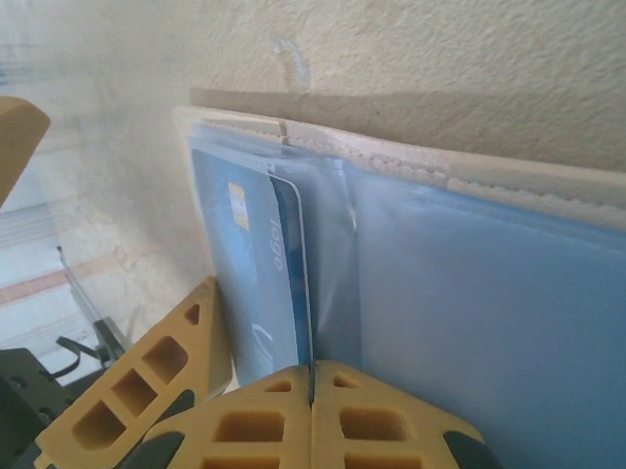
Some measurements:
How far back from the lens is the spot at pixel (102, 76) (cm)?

About 20.2 cm

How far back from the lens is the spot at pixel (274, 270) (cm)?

About 9.5 cm

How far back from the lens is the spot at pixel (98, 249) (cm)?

About 35.5 cm

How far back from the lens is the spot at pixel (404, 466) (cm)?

About 5.9 cm

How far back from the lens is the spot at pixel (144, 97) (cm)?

About 16.8 cm

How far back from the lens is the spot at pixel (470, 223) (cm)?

About 6.4 cm

